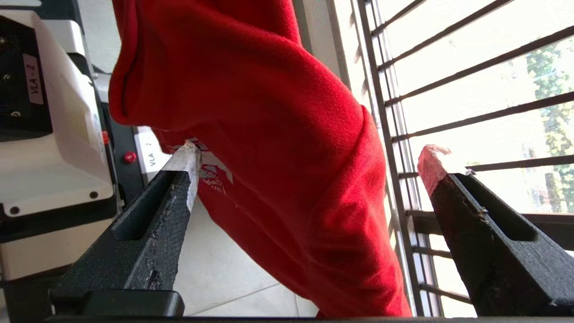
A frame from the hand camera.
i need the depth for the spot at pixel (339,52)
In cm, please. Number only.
108.0
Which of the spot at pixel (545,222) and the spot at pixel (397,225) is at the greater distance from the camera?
spot at pixel (397,225)
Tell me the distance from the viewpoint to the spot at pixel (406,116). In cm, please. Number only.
102.6
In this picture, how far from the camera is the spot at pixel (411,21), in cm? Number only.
96.1
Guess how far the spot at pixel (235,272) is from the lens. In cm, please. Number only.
103.8
